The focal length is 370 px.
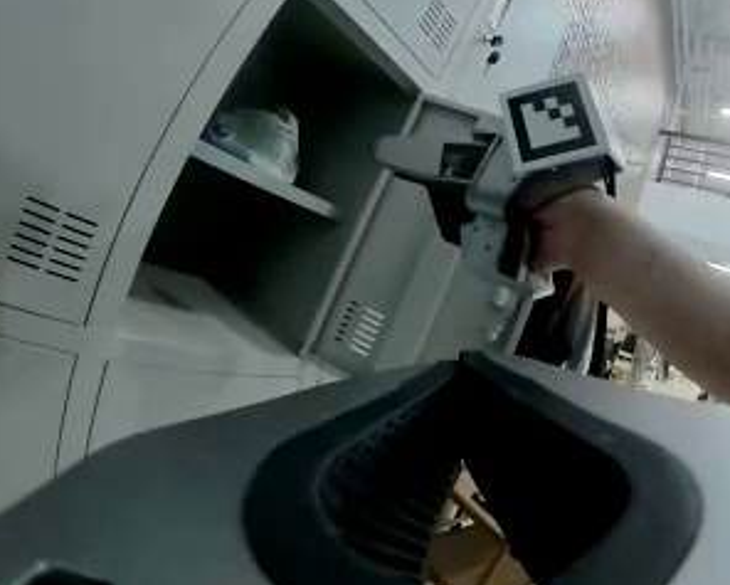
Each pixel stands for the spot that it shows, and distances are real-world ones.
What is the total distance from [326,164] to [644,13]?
3.559 meters

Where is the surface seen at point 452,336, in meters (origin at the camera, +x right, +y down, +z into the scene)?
(0.112, 0.061, 0.492)

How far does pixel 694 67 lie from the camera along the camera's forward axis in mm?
3258

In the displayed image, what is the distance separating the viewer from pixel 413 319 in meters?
0.500

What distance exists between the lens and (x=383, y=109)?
532 millimetres

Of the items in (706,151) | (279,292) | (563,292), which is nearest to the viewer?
(279,292)

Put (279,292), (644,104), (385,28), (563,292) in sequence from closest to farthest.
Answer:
1. (385,28)
2. (279,292)
3. (563,292)
4. (644,104)

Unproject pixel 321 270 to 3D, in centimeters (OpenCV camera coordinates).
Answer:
(-6.3, -3.1, 55.9)

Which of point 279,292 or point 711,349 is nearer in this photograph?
point 711,349

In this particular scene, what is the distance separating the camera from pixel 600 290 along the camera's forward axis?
0.226 m

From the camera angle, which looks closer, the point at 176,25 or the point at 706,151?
the point at 176,25

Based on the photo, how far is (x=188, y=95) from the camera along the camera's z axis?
317mm

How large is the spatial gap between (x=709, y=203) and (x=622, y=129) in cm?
197.2

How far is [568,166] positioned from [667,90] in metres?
5.416

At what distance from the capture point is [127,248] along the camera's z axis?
35.0 centimetres

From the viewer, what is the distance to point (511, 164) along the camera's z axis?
216mm

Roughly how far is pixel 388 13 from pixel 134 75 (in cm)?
31.3

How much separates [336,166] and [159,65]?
0.325 m

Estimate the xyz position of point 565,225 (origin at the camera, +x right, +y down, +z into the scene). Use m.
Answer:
(0.135, -0.040, 0.226)

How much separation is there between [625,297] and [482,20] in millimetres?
546

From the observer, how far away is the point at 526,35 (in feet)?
1.910

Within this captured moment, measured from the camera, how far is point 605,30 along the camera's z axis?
5.263ft

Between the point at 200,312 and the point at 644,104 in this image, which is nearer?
the point at 200,312
